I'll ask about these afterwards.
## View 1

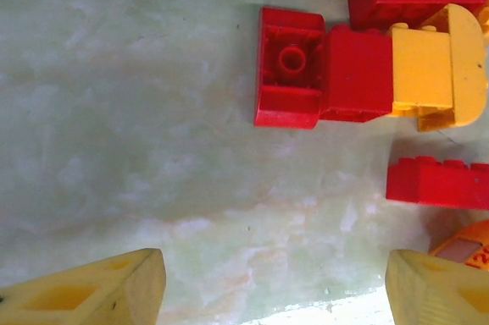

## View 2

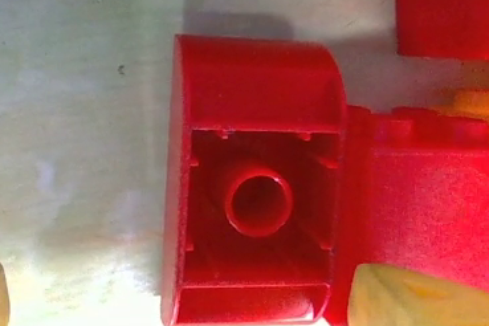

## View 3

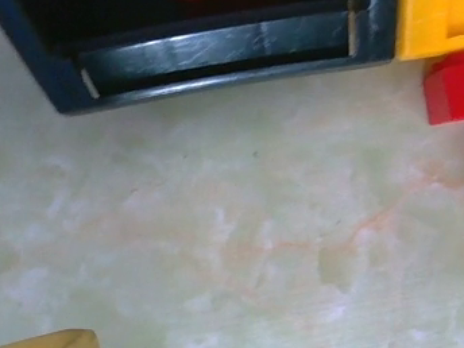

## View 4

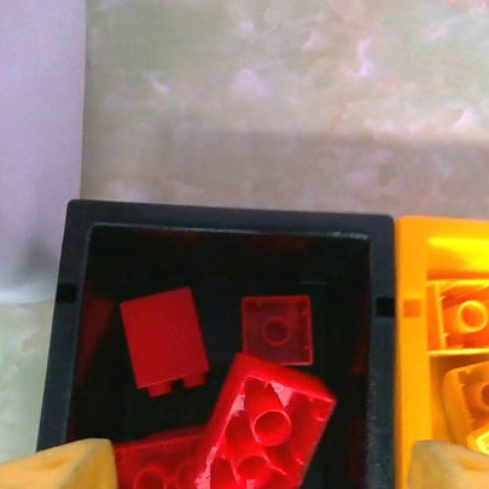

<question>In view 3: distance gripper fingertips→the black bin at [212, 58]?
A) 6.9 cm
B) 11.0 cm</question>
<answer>B</answer>
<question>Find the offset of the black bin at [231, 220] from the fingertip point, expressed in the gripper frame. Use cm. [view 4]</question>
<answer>1.1 cm to the left, 0.9 cm up, 9.3 cm forward</answer>
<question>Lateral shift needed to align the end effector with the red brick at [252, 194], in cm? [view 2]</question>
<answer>1.5 cm to the right</answer>
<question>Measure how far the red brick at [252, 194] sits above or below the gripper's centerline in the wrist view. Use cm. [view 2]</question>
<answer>0.4 cm up</answer>
